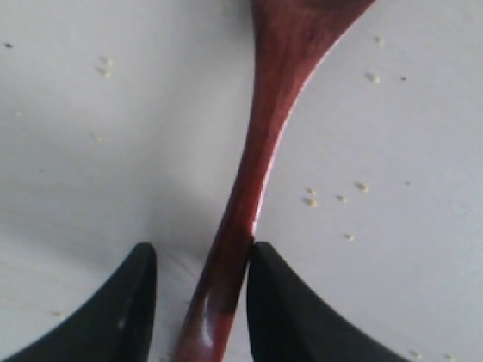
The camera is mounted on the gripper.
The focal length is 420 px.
What translation, sideways and vertical only, points the jaws at the wooden spoon at pixel (304, 10)?

right 2.5 centimeters, up 7.0 centimeters

Approach-axis distance from fingertips to the wooden spoon at pixel (304, 10), please.

0.8 centimeters

